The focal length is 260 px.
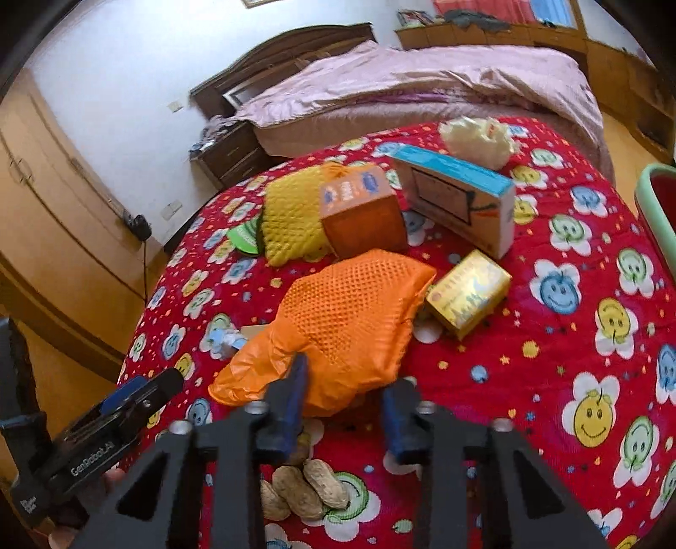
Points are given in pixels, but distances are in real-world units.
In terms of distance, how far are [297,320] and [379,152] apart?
23.4 centimetres

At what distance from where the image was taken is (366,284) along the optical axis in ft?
0.429

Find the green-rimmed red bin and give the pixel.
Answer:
[651, 211]

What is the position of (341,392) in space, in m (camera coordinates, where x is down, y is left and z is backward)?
(0.042, -0.001, -0.104)

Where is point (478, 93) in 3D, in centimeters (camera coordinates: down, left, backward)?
(-56.8, -39.5, -49.0)

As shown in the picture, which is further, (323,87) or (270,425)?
(323,87)

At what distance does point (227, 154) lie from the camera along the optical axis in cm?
144.0

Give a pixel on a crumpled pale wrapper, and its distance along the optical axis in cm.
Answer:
(478, 135), 16.0 cm

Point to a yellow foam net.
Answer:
[292,219]

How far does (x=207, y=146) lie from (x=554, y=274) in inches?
73.96

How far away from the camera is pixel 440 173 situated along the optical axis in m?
0.129

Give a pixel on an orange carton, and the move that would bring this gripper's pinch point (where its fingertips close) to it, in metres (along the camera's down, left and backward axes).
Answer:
(363, 216), offset (-0.082, -0.013, -0.019)

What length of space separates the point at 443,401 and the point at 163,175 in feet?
7.008

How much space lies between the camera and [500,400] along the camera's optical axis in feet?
0.317

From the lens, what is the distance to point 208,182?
5.682ft

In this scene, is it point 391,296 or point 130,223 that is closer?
point 391,296

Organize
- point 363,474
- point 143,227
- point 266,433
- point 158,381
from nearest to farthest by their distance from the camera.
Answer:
point 266,433
point 363,474
point 158,381
point 143,227

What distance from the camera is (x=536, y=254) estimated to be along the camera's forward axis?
0.415 ft

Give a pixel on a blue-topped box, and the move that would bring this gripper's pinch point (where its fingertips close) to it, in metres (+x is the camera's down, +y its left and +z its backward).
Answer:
(456,203), offset (-0.090, -0.069, -0.007)

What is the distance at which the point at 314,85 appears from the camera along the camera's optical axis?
4.068 feet

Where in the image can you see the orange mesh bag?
(342,321)

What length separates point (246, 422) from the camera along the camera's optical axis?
70mm

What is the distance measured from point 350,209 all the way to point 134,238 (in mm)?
1592
